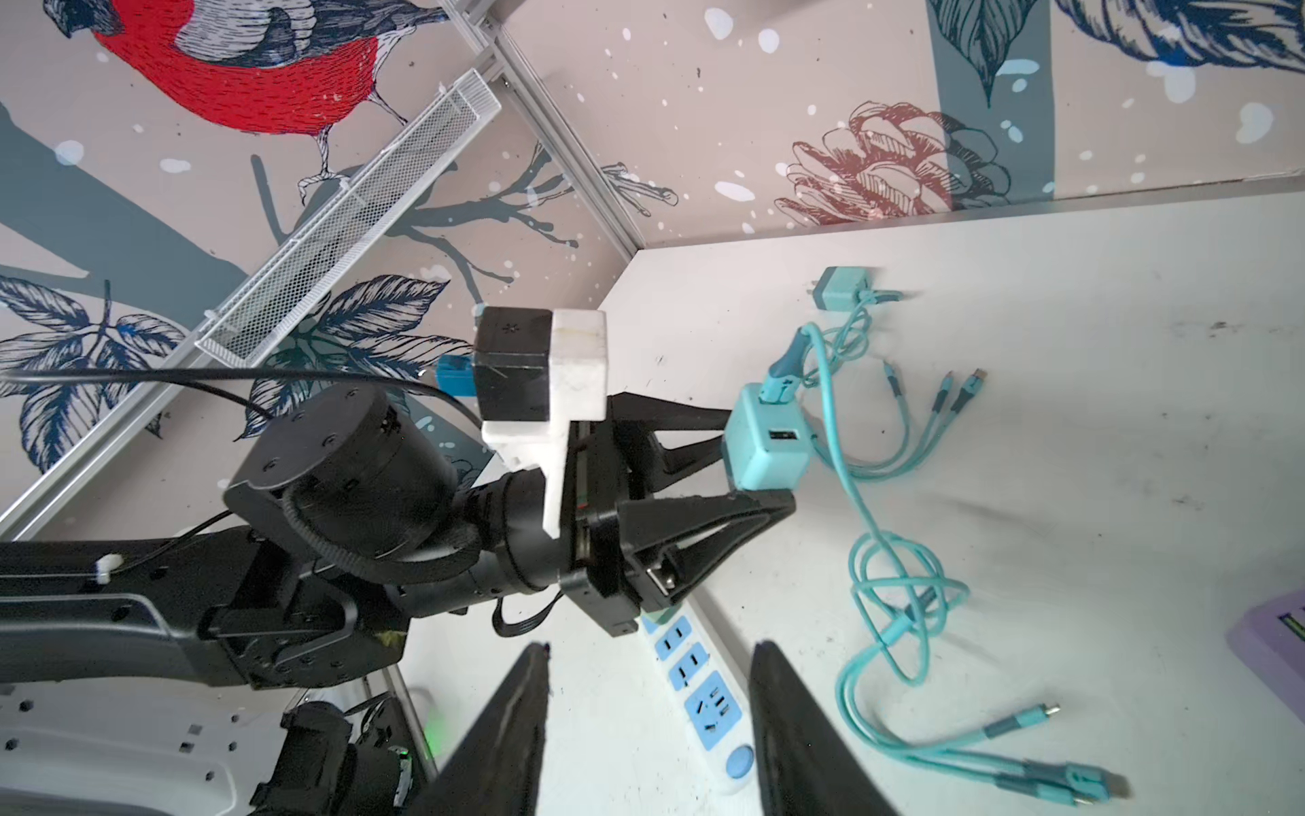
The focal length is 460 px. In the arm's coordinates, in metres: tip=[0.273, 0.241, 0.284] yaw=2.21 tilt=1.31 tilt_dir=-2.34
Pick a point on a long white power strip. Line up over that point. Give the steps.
Long white power strip: pixel (700, 672)
Going straight down, the gripper lands at: (897, 810)
Gap right in the picture ~ -0.104 m
Gap up in the picture ~ 0.078 m
Picture right, in the arm's axes = (cos(yaw), sin(yaw)) = (cos(2.21), sin(2.21)) = (-0.597, 0.803)
Picture up, in the arm's axes = (-sin(yaw), cos(yaw)) = (-0.803, -0.597)
Move = gap right * picture right + gap up * picture up = -0.104 * (-0.597, 0.803) + 0.078 * (-0.803, -0.597) = (-0.001, -0.130) m
Goal = tip + move = (0.273, 0.241) + (-0.001, -0.130) = (0.272, 0.111) m
Length of the move = sqrt((-0.001)**2 + (-0.130)**2) = 0.130 m
Lined up already (within 0.02 m)? 0.130 >= 0.02, so no
